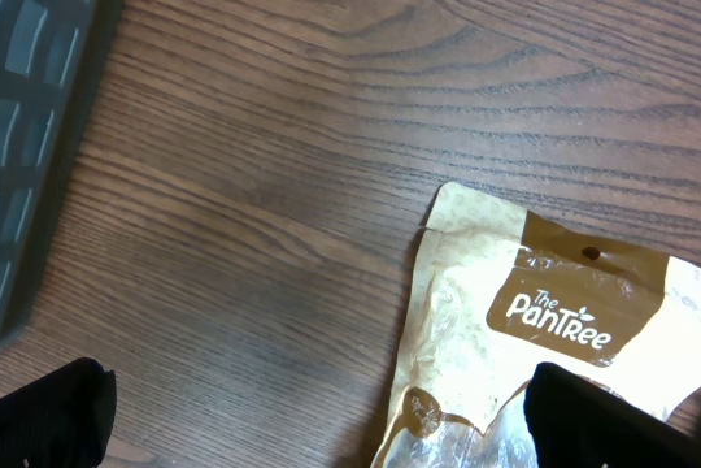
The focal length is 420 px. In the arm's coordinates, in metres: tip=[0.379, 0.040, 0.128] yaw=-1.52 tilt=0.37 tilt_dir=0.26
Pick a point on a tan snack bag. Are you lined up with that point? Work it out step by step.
Tan snack bag: pixel (534, 293)
Spot straight below the gripper: (328, 272)
Gap right in the picture ~ 0.102 m
Gap up in the picture ~ -0.004 m
Picture right, in the arm's axes = (cos(yaw), sin(yaw)) = (cos(-1.52), sin(-1.52)) = (0.051, -0.999)
Picture up, in the arm's axes = (-sin(yaw), cos(yaw)) = (0.999, 0.051)
Move = gap right * picture right + gap up * picture up = 0.102 * (0.051, -0.999) + (-0.004) * (0.999, 0.051) = (0.001, -0.102) m
New position = tip + move = (0.379, 0.040) + (0.001, -0.102) = (0.380, -0.062) m
Distance to move = sqrt(0.001**2 + (-0.102)**2) = 0.102 m
Lined up (within 0.02 m)? 0.102 >= 0.02, so no
